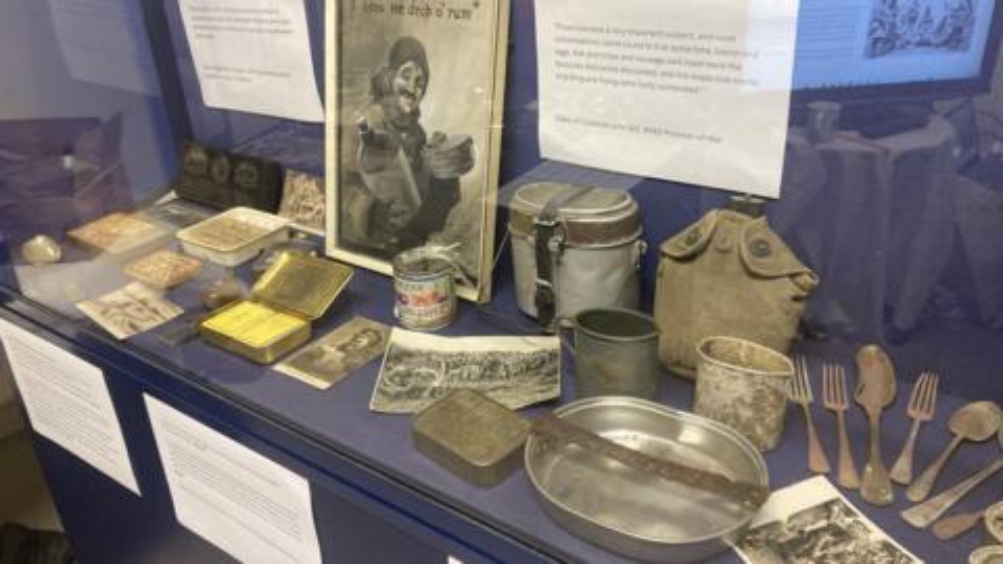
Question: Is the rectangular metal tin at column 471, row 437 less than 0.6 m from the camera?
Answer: Nope

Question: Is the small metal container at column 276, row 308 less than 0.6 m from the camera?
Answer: Nope

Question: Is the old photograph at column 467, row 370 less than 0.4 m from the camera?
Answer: Nope

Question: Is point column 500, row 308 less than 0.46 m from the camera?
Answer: Nope

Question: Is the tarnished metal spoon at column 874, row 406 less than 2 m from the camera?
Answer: Yep

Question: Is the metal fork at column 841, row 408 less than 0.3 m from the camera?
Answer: Nope

